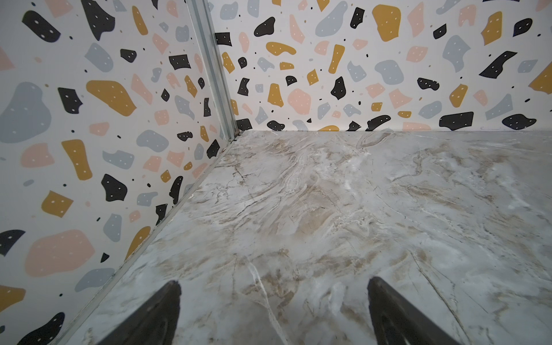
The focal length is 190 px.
What's the distance to the surface at x=444, y=83 from the camera position (cm)? A rough figure will do. Say it as you would aloud.
Thirty-eight centimetres
The surface at x=395, y=296 is how far from the camera (cm)? A rough figure will do. Say it as you would aloud.
Eight centimetres
From the surface at x=119, y=41, how far is the surface at x=114, y=117 (cm)? A rough figure will do. Say it as you would aloud.
Eleven centimetres
How far off is the surface at x=166, y=157 from whoever took this picture (cm)? A rough figure will do. Say it as you would aloud.
Thirty-eight centimetres
